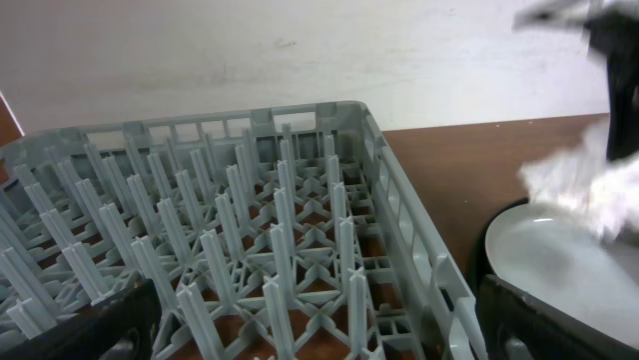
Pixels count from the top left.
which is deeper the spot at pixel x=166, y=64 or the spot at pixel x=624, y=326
The spot at pixel x=166, y=64 lies farther out.
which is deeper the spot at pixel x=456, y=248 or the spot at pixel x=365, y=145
The spot at pixel x=365, y=145 lies farther out.
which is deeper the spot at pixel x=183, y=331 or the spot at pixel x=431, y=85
The spot at pixel x=431, y=85 lies farther out.
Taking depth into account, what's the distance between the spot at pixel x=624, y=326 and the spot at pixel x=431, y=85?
Just about 442 mm.
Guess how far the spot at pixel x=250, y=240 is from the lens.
I'd estimate 371 mm.
